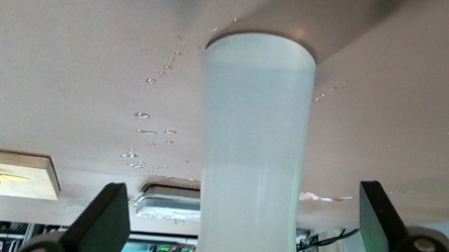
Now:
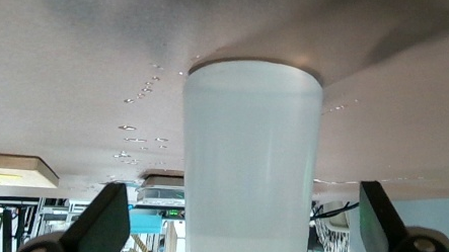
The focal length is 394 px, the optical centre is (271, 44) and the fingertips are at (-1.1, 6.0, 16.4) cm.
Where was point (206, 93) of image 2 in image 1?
[220, 68]
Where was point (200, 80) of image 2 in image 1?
[215, 54]
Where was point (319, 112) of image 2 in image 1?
[312, 94]
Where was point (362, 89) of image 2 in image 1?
[352, 68]
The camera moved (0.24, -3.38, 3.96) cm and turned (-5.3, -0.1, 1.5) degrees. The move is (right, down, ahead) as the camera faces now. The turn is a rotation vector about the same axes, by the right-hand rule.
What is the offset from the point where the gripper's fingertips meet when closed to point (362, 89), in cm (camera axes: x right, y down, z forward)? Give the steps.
Same point in image 1: (352, 68)
Lens distortion: small
Without the rotation = (352, 68) rotated by (5.3, 0.1, -1.5) degrees = (353, 29)
Parallax in y = 29 − 89 = -60 px
Pixels from centre = 29 − 44 = -15 px
Depth = (focal length × move down − pixels from centre × move ahead) ÷ parallax = (394 × (-3.38) − (-15) × 3.96) ÷ (-60) = (-1331.72 − (-59.4)) ÷ (-60) = -1272.32 ÷ (-60) = 21.2 cm
Right of the camera = (x − centre x) × depth ÷ focal length = (362 − 271) × 21.2 ÷ 394 = 4.9 cm
Down from the camera = (y − centre y) × depth ÷ focal length = (89 − 44) × 21.2 ÷ 394 = 2.4 cm
Offset = (right, down, depth) − fingertips = (4.9, 2.4, 21.2) − (-1.1, 6.0, 16.4) = (6.0, -3.6, 4.8) cm
If I closed now, would that point be between the fingertips? no
